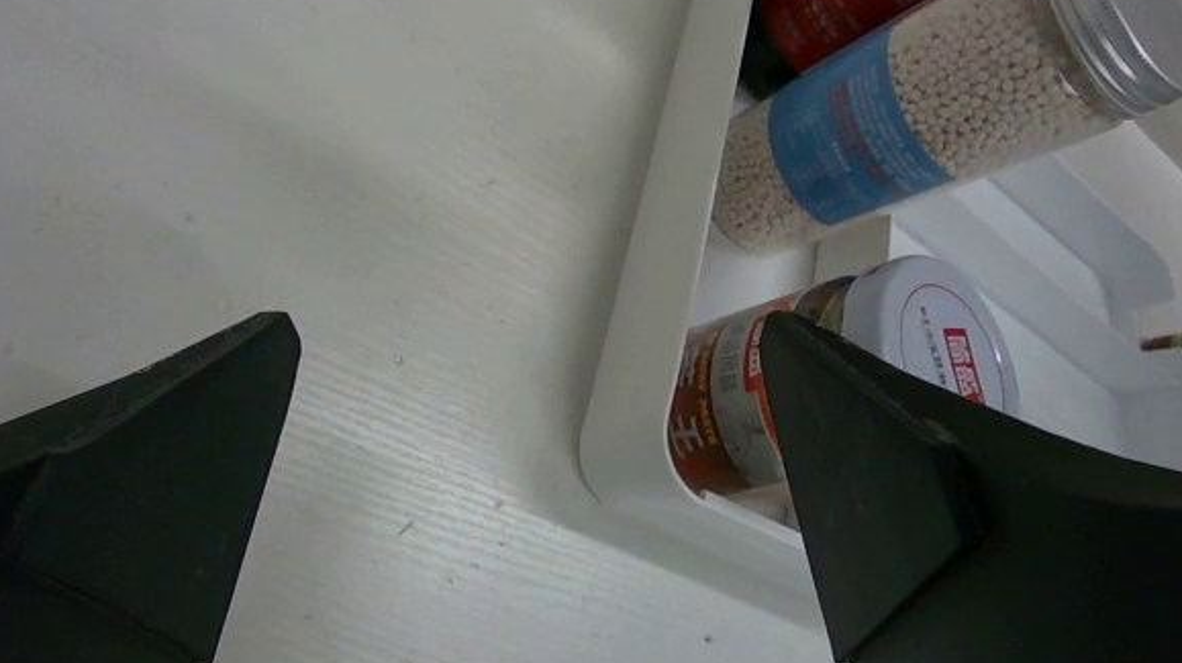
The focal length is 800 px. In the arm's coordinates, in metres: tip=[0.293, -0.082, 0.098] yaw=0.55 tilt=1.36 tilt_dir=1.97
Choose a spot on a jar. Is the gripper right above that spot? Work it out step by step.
Jar: at (1062, 41)
Where the gripper would land: (352, 412)
Offset right in the picture ≈ 0.129 m
Offset up in the picture ≈ 0.088 m
Picture right, in the arm's axes = (cos(yaw), sin(yaw)) = (cos(0.55), sin(0.55)) = (0.853, 0.523)
Picture up, in the arm's axes = (-sin(yaw), cos(yaw)) = (-0.523, 0.853)
Move = offset right × picture right + offset up × picture up = 0.129 × (0.853, 0.523) + 0.088 × (-0.523, 0.853) = (0.064, 0.143) m
Goal = tip + move = (0.293, -0.082) + (0.064, 0.143) = (0.357, 0.061) m
Distance to move = √(0.064² + 0.143²) = 0.157 m
Lined up (within 0.02 m)? 0.157 ≥ 0.02, so no
